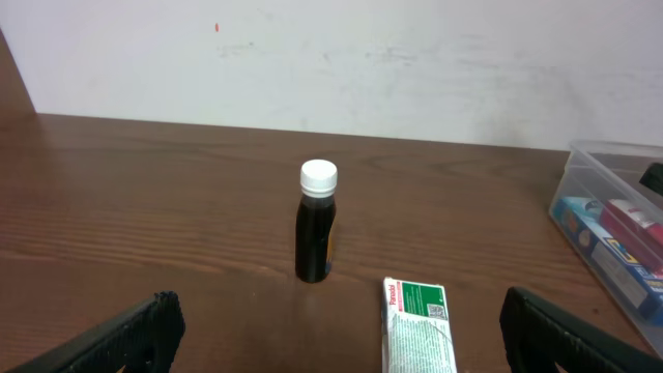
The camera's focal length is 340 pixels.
Would the small dark bottle go between two walls 20 mm apart? no
Distance of the container at (606, 208) relative to the green-and-white box at (418, 346)? Report lengths in millimeters. A rough figure will do. Number only. 260
If I'm looking through this camera, how far away is the green-and-white box? Report lengths in millimeters. A rough figure will do. Number only. 232
